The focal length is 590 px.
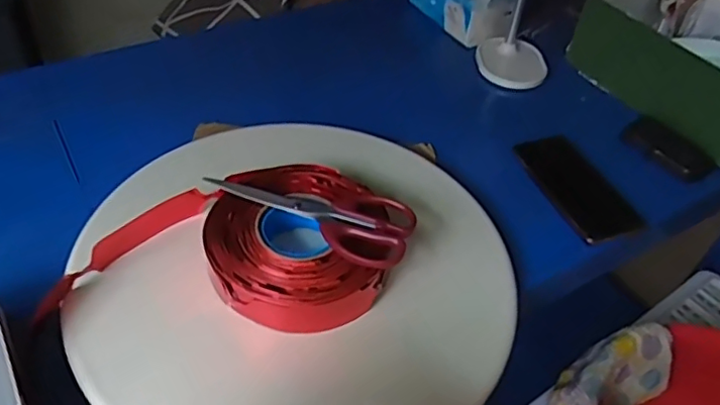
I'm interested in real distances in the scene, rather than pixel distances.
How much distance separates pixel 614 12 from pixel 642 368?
0.48 m

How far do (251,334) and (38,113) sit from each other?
1.531ft

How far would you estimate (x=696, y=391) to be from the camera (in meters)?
0.73

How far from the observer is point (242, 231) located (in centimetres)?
52.9

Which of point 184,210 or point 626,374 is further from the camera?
point 626,374

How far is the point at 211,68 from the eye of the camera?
1.26 m

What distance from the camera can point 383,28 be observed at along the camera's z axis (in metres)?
1.12

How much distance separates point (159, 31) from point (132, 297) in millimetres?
1198

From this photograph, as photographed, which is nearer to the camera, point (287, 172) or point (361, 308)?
point (361, 308)

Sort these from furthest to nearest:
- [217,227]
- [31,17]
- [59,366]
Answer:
[31,17] > [217,227] > [59,366]

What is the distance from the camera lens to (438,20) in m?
0.96

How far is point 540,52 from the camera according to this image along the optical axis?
912mm

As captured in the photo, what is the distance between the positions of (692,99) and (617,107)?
91 mm

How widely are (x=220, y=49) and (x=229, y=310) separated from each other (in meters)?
0.95

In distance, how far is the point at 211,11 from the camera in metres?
1.43

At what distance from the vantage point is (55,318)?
1.621ft

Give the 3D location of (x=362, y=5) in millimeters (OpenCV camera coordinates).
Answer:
(4, -400, 1209)

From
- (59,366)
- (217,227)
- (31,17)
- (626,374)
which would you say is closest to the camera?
(59,366)

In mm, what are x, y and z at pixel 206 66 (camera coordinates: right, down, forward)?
(-331, -293, 1274)

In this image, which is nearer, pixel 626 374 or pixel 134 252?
pixel 134 252

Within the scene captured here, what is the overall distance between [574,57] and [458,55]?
184mm

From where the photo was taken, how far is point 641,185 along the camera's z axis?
0.79 metres

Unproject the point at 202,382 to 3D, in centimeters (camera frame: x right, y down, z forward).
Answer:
(-12.7, 14.5, 47.3)
